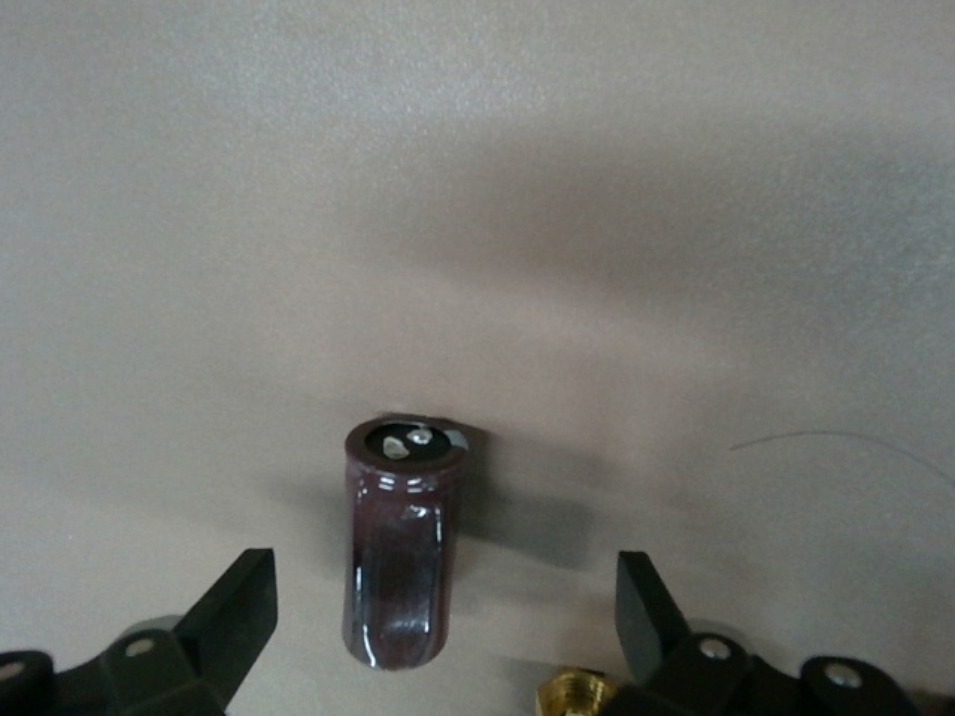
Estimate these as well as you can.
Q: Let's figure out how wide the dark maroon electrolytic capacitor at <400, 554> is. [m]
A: 0.025 metres
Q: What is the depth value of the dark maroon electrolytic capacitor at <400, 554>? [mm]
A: 138 millimetres
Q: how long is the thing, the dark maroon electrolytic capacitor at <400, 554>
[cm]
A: 6.6 centimetres
